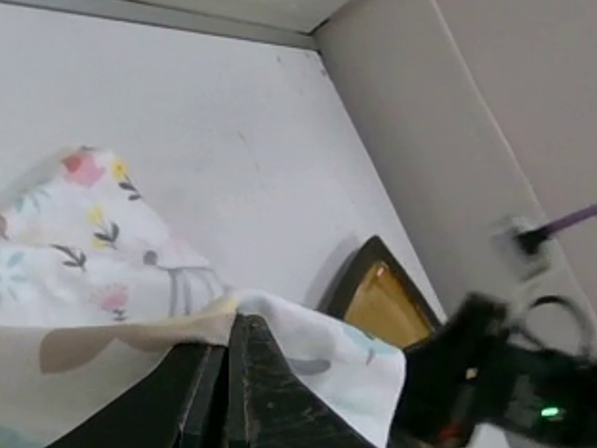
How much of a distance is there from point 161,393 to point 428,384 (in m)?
0.410

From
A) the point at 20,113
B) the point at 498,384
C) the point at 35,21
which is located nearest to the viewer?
the point at 498,384

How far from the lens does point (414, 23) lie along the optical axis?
3.163 ft

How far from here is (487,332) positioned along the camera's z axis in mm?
474

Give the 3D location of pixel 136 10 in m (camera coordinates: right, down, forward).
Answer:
(-0.149, -0.195, 0.681)

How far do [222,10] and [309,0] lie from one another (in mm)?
137

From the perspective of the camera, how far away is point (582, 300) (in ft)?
2.935

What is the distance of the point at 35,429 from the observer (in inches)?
5.89

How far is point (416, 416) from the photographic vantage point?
48.8 centimetres

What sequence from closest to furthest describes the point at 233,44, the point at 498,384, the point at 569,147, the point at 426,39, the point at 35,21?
the point at 498,384 → the point at 35,21 → the point at 233,44 → the point at 569,147 → the point at 426,39

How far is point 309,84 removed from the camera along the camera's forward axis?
0.905 metres

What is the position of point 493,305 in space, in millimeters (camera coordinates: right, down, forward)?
(122, 52, 475)

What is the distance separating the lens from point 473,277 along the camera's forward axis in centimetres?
96.1

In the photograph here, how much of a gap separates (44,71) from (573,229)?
0.630 meters

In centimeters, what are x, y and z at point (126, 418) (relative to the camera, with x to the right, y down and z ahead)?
(-2.1, 2.3, 8.8)

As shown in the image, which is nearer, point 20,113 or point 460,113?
point 20,113

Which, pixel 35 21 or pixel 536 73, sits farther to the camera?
pixel 536 73

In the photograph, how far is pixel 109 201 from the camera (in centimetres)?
50.3

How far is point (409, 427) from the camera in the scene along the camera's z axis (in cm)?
48.8

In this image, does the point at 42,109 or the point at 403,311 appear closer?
the point at 42,109

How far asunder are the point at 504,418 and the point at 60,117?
1.196 ft

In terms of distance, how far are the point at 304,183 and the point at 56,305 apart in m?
0.417

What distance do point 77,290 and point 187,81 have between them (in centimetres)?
32.2
